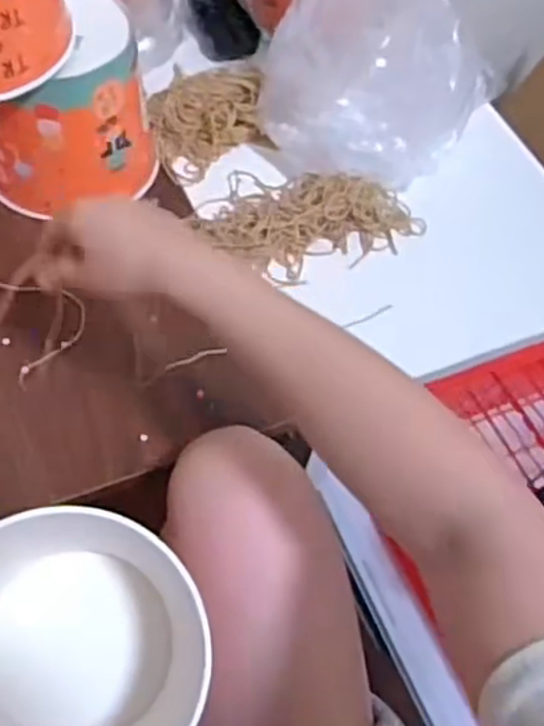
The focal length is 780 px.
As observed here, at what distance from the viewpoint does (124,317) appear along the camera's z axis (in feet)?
2.161

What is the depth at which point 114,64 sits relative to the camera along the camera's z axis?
640 mm

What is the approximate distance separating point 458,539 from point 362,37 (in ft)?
1.682

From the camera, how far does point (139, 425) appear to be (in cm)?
60.0

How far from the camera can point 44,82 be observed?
0.604 metres

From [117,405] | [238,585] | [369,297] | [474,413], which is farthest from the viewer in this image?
[474,413]

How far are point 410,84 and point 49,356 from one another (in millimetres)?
406

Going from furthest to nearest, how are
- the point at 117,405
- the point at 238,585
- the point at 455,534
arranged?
the point at 117,405, the point at 238,585, the point at 455,534

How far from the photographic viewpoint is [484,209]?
0.756 m

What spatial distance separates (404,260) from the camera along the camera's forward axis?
0.728m

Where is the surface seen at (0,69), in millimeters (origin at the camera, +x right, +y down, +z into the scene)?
(-197, -211, 571)

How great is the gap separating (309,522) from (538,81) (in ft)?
3.375

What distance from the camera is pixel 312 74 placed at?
2.363 feet

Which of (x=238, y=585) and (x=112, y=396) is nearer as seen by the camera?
(x=238, y=585)

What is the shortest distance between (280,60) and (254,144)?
0.079 m

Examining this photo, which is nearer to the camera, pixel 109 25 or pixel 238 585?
pixel 238 585

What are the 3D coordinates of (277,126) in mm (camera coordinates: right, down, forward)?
(4, -217, 745)

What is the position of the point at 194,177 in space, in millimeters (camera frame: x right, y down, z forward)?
(-74, -174, 749)

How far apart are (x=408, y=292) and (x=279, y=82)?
22.4 cm

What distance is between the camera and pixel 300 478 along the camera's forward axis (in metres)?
0.511

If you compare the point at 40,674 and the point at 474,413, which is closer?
the point at 40,674

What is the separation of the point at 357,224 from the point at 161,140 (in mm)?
208

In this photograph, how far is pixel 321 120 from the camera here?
766 millimetres
